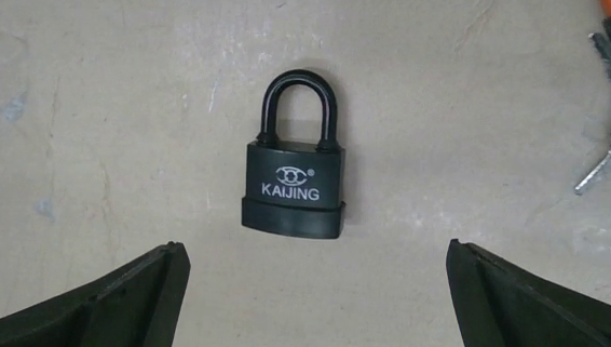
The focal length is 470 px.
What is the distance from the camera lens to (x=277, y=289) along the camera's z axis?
11.91 inches

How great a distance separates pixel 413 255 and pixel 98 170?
0.677 feet

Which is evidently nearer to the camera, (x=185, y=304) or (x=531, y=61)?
(x=531, y=61)

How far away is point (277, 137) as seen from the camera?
260 millimetres

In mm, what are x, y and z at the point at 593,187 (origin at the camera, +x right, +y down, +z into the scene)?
(151, 7, 239)

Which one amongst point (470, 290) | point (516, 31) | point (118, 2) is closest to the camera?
point (470, 290)

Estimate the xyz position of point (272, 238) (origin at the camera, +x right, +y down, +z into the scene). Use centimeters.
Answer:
(-2.0, 4.0, 29.2)

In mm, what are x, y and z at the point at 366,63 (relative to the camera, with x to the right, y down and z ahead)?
(33, -59, 248)

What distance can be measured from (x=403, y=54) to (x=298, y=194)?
91 mm

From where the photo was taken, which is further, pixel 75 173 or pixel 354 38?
pixel 75 173

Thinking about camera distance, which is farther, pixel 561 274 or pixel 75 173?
pixel 75 173

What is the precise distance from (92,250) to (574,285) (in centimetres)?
30.6

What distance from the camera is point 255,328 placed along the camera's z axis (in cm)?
31.6

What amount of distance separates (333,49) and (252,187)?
86 mm

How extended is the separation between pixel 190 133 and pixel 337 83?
0.095m

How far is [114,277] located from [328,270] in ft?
0.632

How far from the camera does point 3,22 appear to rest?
0.292 m

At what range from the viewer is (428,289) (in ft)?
0.913

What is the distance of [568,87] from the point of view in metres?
0.228

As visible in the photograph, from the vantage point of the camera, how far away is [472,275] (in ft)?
0.409

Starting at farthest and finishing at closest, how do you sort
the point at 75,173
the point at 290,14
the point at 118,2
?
the point at 75,173 > the point at 118,2 > the point at 290,14

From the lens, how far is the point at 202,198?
0.296 meters

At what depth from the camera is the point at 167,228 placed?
0.308 m
